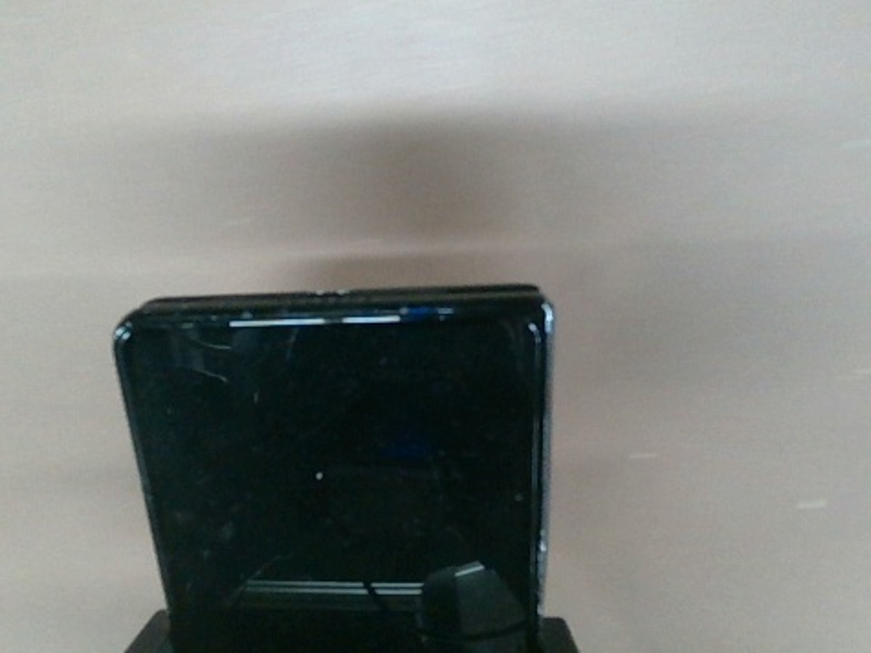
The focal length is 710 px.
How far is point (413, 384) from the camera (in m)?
0.118
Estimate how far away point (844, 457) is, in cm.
21.0
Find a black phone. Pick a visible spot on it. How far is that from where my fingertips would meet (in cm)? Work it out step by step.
Where the fingertips would meet: pixel (366, 642), depth ≈ 16.4 cm
Black phone: pixel (341, 446), depth ≈ 12.2 cm
Ahead = object depth − fingertip depth = 12.2 − 16.4 = -4.2 cm
Right of the fingertips ≈ -0.1 cm
Down from the fingertips ≈ -4.9 cm
Straight-line distance = √(ahead² + right² + down²) = √((-4.2)² + (-0.1)² + (-4.9)²) = 6.5 cm
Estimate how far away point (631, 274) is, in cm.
19.3
